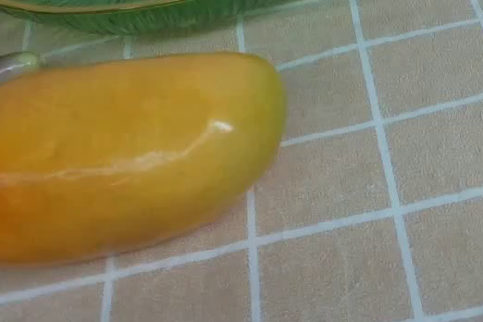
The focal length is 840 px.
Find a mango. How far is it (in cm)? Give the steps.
Pixel: (95, 154)
Opposite edges: (83, 66), (105, 254)
Size in pixels = sqrt((105 - 83)^2 + (254 - 66)^2) = 189 px
True size: about 6.0 cm
Depth = focal length * true size / size in pixels = 840 * 6.0 / 189 = 26.7 cm
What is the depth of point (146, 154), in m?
0.250
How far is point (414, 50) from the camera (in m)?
0.327
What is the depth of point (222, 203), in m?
0.265
